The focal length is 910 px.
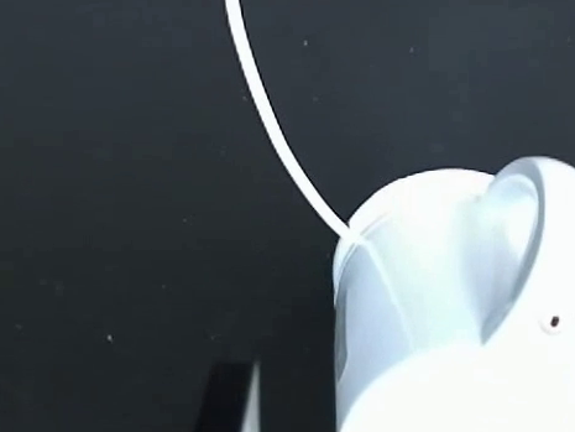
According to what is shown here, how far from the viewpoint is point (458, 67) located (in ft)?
1.612

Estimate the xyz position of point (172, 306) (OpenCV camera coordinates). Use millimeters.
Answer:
(-72, 57, 573)

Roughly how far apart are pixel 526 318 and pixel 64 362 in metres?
0.348

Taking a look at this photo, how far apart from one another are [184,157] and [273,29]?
91 millimetres

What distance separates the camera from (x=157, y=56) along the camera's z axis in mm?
502

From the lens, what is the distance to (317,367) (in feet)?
1.918

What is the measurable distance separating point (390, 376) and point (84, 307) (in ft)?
0.873

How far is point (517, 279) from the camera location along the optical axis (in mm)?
373

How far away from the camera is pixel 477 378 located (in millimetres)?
363

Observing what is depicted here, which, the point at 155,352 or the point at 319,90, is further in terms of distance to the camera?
the point at 155,352

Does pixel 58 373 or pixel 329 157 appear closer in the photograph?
pixel 329 157

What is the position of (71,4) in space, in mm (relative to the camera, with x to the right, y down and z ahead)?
(-113, -110, 494)

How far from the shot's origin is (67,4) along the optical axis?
1.622 ft

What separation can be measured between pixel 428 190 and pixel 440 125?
0.036 metres

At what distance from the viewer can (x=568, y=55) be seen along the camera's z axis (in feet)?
1.585

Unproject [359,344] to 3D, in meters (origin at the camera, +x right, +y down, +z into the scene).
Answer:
(0.033, 0.060, 0.414)

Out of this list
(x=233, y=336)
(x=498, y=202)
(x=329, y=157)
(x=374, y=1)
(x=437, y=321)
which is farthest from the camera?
(x=233, y=336)

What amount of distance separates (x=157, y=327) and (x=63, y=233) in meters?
0.083

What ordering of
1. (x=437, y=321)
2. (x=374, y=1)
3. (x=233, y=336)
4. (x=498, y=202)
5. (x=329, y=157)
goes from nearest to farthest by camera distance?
(x=437, y=321), (x=498, y=202), (x=374, y=1), (x=329, y=157), (x=233, y=336)

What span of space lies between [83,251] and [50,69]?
0.369 ft

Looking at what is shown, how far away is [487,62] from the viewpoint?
489mm

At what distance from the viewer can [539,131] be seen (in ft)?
1.649

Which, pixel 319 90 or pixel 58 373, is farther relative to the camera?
pixel 58 373
